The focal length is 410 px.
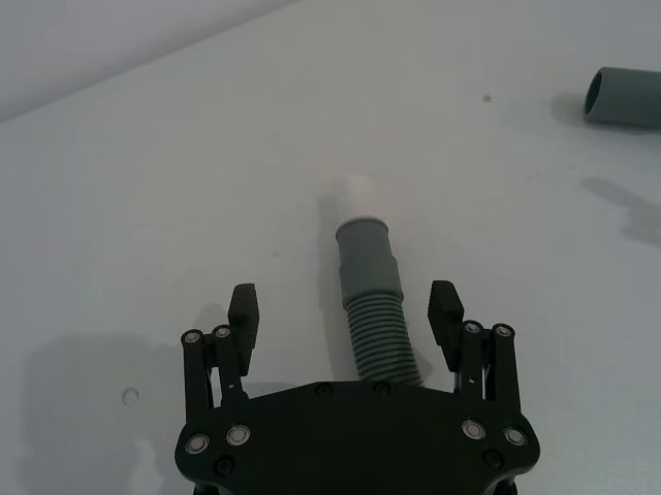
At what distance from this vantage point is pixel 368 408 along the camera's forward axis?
100mm

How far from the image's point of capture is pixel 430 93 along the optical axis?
0.923 feet

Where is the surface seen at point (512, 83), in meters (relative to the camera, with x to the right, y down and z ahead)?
(0.126, -0.115, 0.278)

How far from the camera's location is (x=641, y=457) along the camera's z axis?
0.529 feet

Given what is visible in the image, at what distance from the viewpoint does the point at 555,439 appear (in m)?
0.167

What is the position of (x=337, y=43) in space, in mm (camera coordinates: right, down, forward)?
(6, -160, 315)

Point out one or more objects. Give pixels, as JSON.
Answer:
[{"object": "short hose", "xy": [374, 321]}]

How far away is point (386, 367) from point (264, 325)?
78mm

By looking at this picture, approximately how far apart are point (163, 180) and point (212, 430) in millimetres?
205

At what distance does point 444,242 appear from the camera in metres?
0.220

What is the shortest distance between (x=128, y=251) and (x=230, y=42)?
198 millimetres

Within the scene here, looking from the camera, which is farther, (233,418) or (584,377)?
(584,377)

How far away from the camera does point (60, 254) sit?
238mm

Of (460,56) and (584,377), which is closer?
(584,377)

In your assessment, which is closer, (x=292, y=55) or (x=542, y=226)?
(x=542, y=226)

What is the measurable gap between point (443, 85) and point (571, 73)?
0.086 metres

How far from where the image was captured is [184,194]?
255 mm

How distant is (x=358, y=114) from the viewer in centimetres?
27.7
